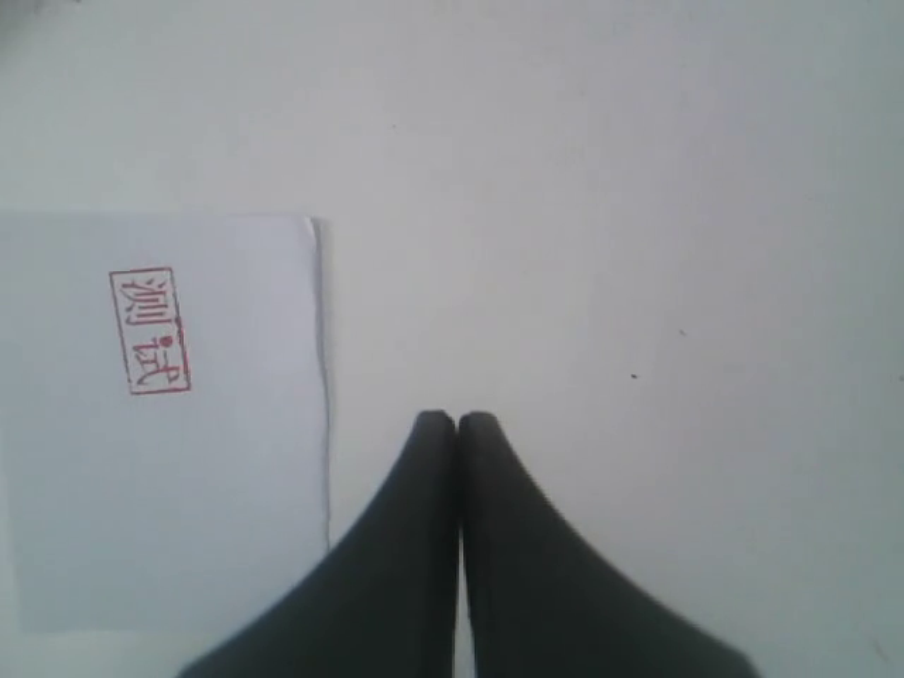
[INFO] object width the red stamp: 2.0 cm
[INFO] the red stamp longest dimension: 4.1 cm
